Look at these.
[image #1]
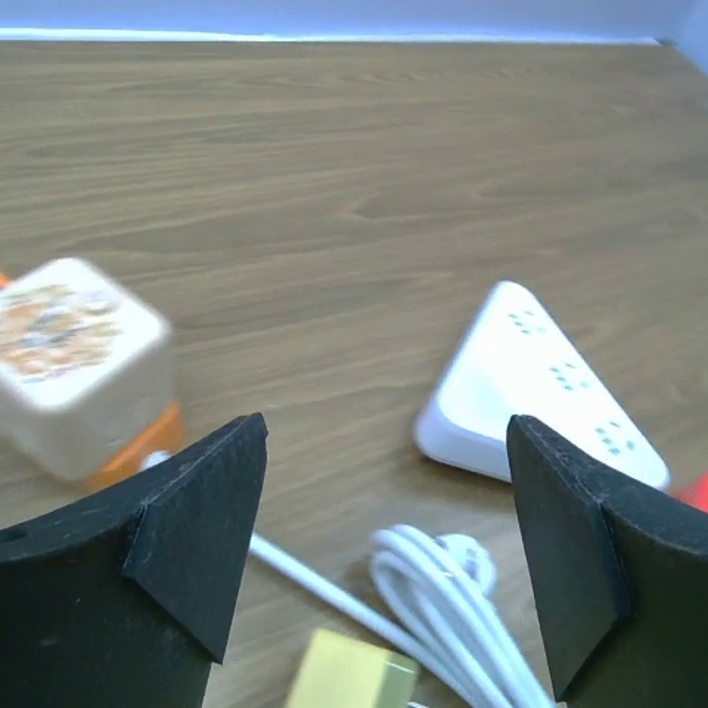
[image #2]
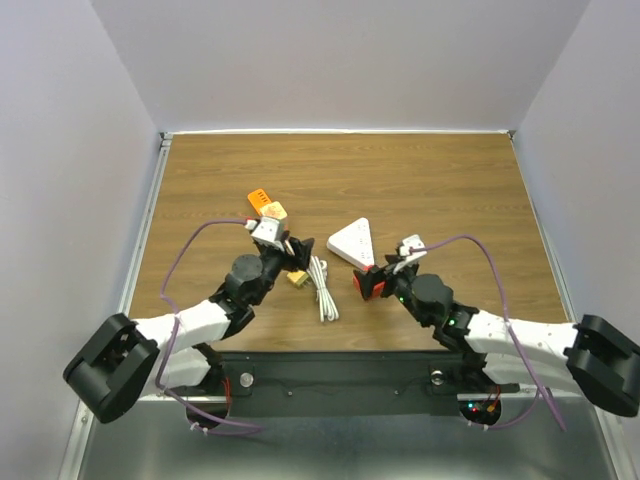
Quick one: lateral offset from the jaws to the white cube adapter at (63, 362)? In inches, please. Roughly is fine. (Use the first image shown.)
left: 4 inches
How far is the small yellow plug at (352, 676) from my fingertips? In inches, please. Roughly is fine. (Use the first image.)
5 inches
